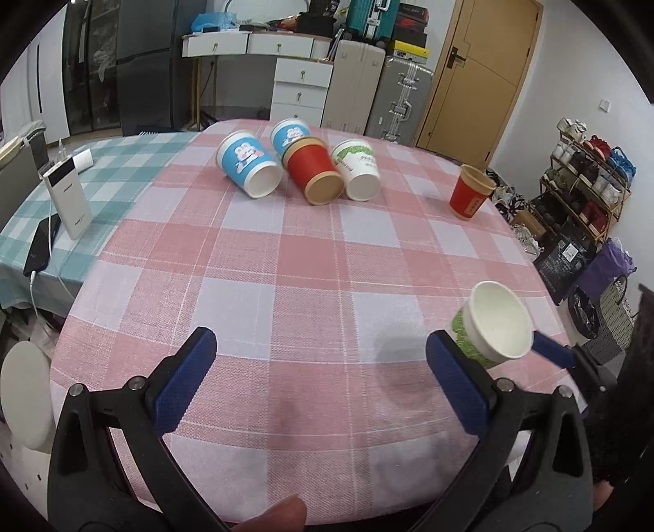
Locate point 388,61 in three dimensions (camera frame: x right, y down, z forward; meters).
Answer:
(0.436, -1.270, 1.213)

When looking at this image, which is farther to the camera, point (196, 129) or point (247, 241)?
point (196, 129)

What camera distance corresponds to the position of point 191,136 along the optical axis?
649mm

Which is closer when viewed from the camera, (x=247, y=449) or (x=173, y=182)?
(x=247, y=449)

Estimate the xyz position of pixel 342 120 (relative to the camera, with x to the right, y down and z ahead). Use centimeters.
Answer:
(14.7, -95.0, 154.0)

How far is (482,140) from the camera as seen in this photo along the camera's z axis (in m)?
2.149

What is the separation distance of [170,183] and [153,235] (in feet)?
0.391

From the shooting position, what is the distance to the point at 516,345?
15.2cm

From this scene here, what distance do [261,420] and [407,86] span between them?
181.7 cm

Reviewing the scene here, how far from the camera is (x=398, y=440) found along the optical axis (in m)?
0.158

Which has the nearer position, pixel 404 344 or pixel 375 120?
pixel 404 344

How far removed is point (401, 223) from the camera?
1.174 feet

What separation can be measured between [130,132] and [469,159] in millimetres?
3330

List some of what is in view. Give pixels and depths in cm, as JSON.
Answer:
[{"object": "red cup", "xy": [470, 197], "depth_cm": 37.4}]

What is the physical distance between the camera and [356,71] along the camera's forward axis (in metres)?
1.271

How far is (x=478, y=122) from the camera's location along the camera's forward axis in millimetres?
1986

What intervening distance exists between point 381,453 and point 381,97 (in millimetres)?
1787

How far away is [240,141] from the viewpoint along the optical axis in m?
0.307
